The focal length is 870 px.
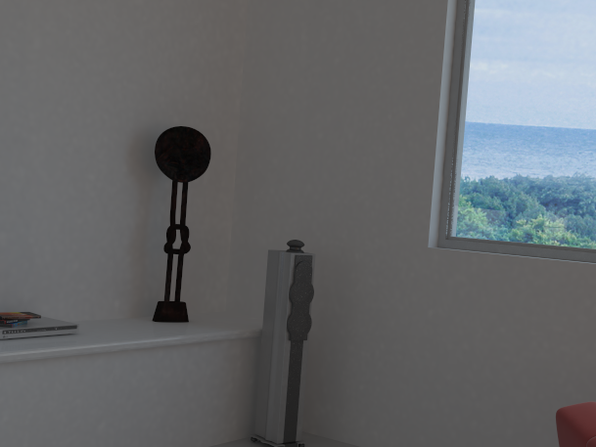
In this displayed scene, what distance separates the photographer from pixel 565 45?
14.6ft

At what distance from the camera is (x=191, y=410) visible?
4.72 m

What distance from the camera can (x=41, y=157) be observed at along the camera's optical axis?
4615 millimetres

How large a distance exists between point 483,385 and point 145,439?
178 centimetres

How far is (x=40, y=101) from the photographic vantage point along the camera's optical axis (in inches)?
181

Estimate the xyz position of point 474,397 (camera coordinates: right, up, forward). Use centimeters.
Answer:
(94, -93, 457)

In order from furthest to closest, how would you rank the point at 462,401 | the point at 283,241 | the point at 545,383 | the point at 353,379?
the point at 283,241
the point at 353,379
the point at 462,401
the point at 545,383

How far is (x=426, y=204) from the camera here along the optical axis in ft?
15.8

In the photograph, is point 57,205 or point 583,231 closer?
point 583,231

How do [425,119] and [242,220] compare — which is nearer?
[425,119]

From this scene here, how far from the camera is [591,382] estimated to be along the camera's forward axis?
13.7 ft

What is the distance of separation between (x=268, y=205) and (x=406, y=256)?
1.08 metres

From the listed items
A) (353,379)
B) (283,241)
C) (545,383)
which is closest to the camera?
(545,383)

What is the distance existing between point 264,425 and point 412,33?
238 centimetres

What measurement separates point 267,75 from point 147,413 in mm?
2279

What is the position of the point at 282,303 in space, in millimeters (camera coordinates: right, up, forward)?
(-85, -448, 4846)

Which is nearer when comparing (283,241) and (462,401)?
(462,401)

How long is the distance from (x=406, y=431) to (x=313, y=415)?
26.2 inches

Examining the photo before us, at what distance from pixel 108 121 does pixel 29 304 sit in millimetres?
1088

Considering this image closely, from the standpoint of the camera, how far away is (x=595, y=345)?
164 inches

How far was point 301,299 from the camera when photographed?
4836 mm

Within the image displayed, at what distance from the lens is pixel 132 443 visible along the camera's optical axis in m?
4.42

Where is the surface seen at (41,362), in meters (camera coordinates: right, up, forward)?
(-1.15, -0.63, 3.98)
